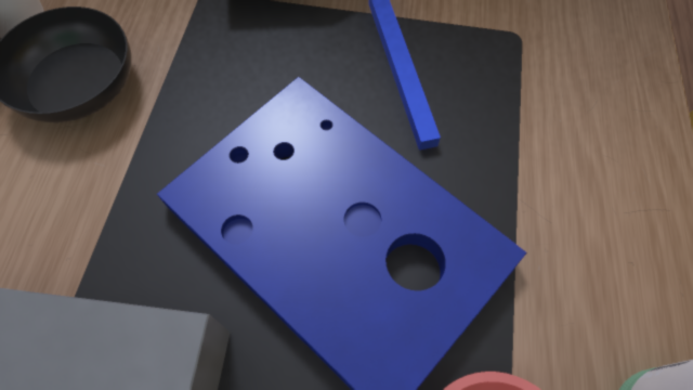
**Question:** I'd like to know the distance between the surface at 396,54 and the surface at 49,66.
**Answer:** ~260 millimeters.

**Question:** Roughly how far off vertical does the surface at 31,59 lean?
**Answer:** ~48 deg.

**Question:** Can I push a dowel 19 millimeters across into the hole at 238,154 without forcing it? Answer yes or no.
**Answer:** No.

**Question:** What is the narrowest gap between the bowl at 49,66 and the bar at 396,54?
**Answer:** ~185 millimeters.

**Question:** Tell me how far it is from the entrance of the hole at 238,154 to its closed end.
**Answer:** ~11 millimeters.

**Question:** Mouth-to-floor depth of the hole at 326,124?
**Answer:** ~7 millimeters.

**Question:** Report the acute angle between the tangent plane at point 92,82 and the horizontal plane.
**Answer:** ~0 deg.

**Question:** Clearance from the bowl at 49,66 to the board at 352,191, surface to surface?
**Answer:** ~81 millimeters.

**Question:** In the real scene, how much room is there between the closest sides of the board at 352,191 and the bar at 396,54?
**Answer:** ~22 millimeters.

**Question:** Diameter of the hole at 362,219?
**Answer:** ~23 millimeters.

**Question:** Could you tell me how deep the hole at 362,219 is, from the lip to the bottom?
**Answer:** ~4 millimeters.

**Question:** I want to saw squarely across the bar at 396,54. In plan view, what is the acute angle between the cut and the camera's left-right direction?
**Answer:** ~13 deg.

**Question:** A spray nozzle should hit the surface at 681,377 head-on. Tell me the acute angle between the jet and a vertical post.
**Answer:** ~90 deg.

